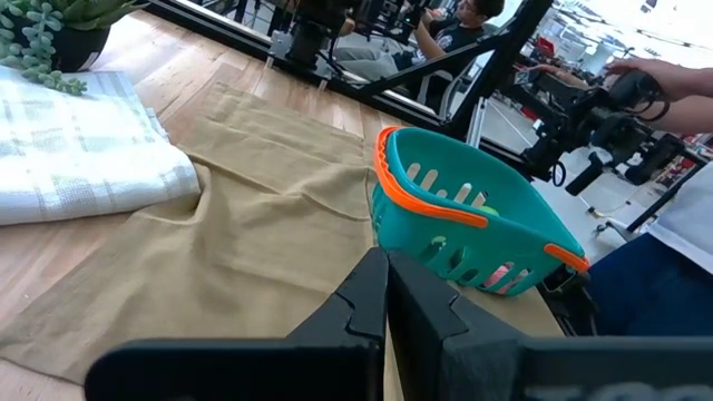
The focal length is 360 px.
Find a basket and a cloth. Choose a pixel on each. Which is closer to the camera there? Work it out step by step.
Basket: at (494, 245), depth: about 33.6 cm
Cloth: at (93, 163), depth: about 27.4 cm
Comparison: 27.4 < 33.6
Closer: cloth
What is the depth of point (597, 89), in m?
0.736
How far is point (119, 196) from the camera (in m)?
0.265
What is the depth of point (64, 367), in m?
0.187
